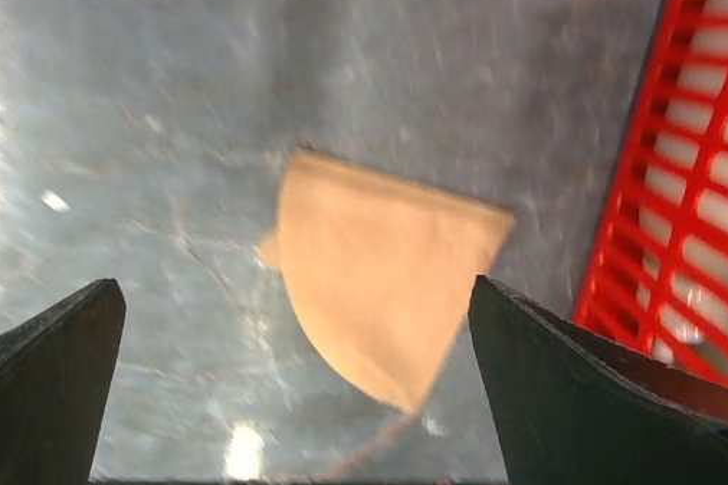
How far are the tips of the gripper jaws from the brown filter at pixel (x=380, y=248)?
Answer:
Approx. 6 inches.
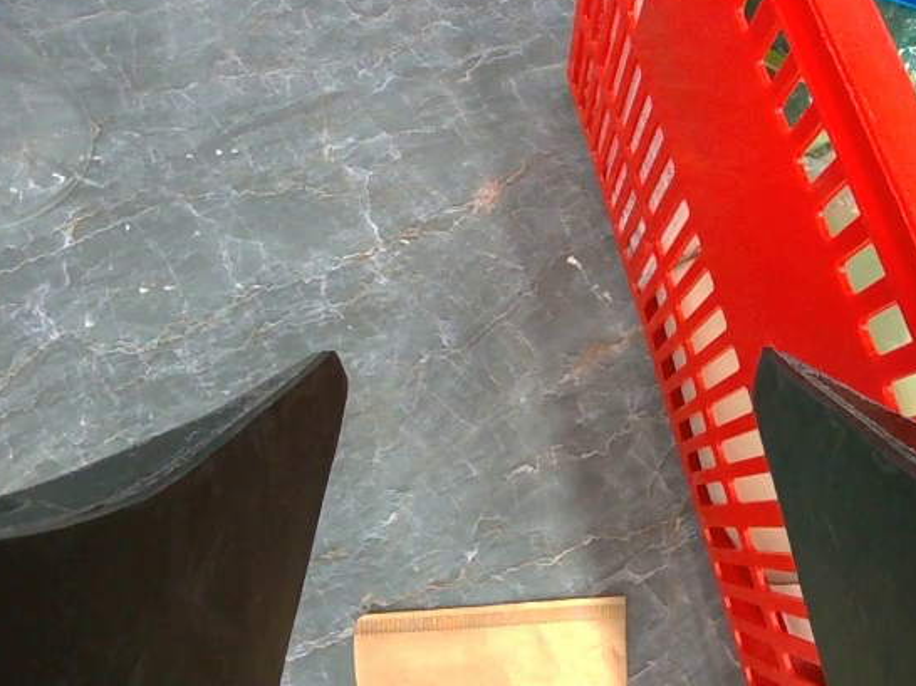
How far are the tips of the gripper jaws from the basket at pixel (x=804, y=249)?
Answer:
Approx. 3 inches.
